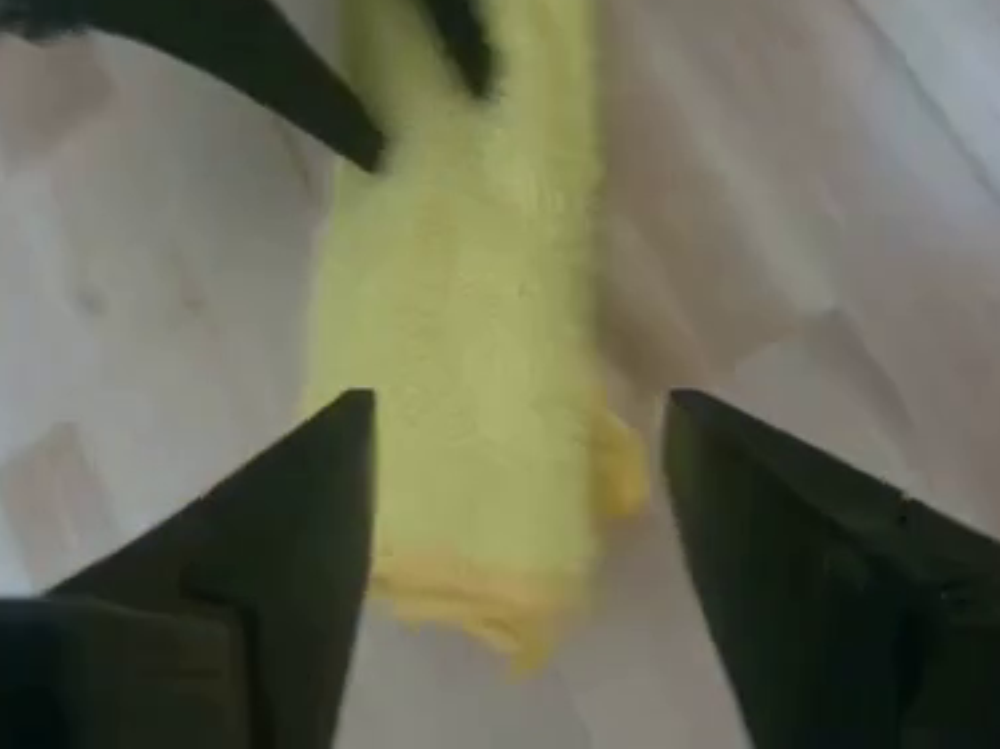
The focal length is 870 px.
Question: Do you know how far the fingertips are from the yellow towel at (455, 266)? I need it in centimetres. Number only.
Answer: 7.8

